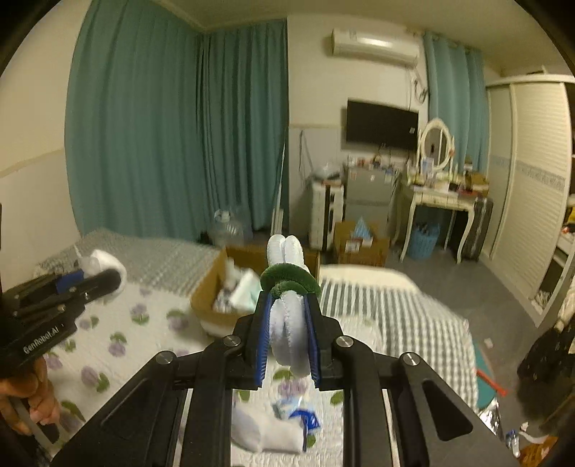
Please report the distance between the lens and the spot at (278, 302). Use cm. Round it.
11

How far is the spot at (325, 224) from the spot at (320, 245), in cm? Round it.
21

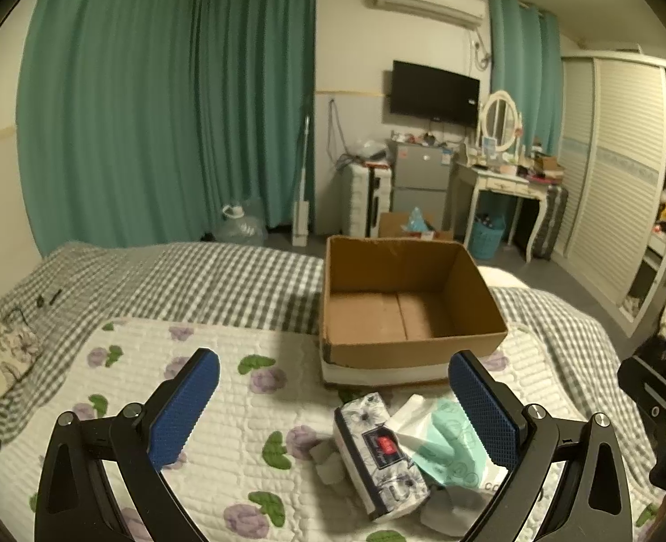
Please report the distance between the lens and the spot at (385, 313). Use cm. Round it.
44

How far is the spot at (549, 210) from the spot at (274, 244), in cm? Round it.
234

